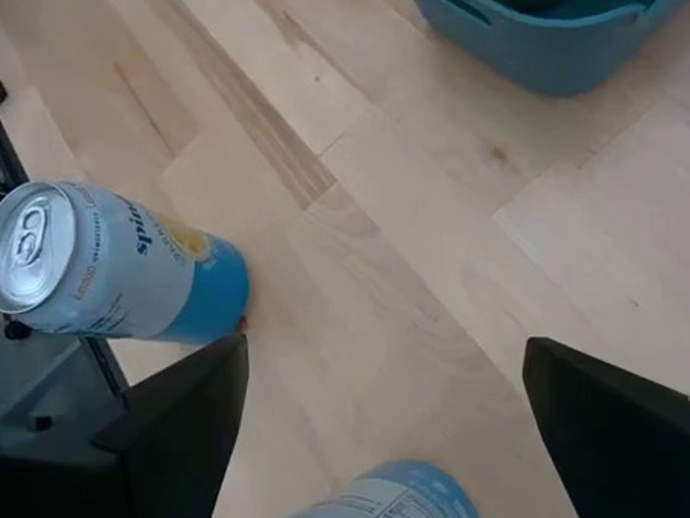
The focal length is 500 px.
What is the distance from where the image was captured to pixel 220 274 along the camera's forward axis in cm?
26.1

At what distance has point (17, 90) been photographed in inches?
16.40

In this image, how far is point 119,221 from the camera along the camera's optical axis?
0.202 meters

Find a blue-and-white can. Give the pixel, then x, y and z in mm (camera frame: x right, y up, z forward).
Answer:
(96, 285), at (-98, -11, 192)

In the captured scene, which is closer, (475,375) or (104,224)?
(104,224)

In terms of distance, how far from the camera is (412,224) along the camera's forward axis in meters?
0.268

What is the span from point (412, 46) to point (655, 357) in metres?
0.208

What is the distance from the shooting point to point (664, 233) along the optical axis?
223 millimetres

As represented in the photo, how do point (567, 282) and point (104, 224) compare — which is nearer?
point (104, 224)

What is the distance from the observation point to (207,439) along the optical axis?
8.1 cm

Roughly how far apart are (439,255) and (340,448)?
0.114m

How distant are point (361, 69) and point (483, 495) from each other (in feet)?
0.794

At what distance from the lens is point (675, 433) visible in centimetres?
6.5

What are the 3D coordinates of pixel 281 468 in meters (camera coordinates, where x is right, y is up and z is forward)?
(-0.035, -0.114, 0.265)

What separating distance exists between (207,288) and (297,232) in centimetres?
6.6

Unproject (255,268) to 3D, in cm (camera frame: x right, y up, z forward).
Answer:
(-5.4, -0.6, 29.7)

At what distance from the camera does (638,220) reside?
0.228m

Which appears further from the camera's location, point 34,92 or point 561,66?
point 34,92
